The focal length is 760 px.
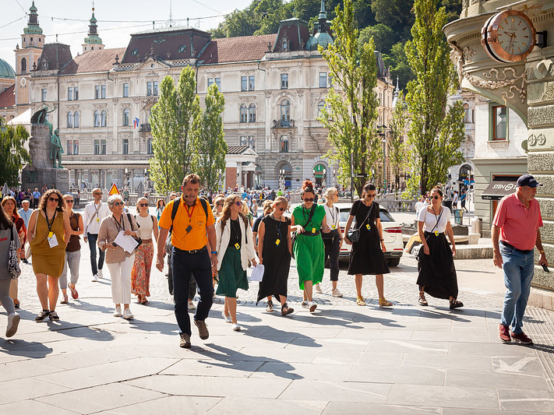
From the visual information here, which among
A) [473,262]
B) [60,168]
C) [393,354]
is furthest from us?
[60,168]

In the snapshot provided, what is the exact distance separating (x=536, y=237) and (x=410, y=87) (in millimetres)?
24578

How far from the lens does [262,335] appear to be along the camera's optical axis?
9439 mm

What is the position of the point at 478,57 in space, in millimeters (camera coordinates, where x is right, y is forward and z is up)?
(3476, 13140, 2590)

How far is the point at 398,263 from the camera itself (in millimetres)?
18885

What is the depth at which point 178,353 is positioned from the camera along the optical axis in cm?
837

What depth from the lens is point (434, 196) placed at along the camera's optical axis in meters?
11.9

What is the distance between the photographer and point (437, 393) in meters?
6.59

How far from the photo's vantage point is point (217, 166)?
60.8 meters

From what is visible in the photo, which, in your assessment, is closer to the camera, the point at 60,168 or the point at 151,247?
the point at 151,247

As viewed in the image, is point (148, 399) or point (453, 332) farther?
point (453, 332)

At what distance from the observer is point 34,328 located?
32.2 ft

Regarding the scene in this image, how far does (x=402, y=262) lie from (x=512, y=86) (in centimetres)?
842

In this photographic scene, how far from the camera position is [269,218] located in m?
11.2

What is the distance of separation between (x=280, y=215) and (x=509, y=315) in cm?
370

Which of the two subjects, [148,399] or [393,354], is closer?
[148,399]

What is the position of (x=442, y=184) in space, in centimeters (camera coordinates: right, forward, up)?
(794, 3651, 112)

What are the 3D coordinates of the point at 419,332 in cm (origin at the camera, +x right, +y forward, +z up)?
(178, 951, -156)

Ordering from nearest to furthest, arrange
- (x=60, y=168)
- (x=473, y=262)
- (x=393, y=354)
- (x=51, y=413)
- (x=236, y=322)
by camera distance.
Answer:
(x=51, y=413)
(x=393, y=354)
(x=236, y=322)
(x=473, y=262)
(x=60, y=168)

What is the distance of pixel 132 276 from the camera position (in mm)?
12361

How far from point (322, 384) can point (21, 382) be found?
2.75 m

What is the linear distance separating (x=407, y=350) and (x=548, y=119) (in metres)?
4.84

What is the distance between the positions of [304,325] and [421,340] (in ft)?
6.07
